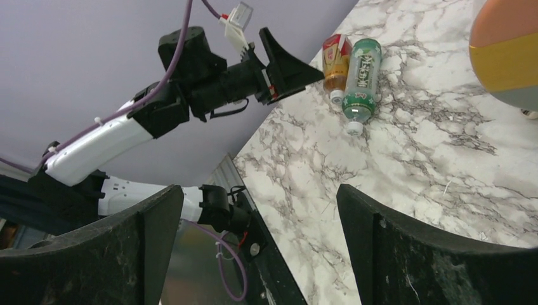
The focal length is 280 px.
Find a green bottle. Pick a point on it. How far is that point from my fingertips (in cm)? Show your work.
Where the fingertips would meet: at (258, 188), depth ≈ 14.9 cm
Green bottle: at (365, 63), depth ≈ 56.3 cm
Forward = object depth - fingertip depth = 56.3 - 14.9 = 41.4 cm
Right of the fingertips ≈ 20.0 cm
Down from the fingertips ≈ -20.4 cm
Total distance = sqrt(forward^2 + right^2 + down^2) = sqrt(41.4^2 + 20.0^2 + (-20.4)^2) = 50.3 cm
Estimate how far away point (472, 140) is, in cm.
41.1
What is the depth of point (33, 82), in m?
0.630
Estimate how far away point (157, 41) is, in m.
0.683
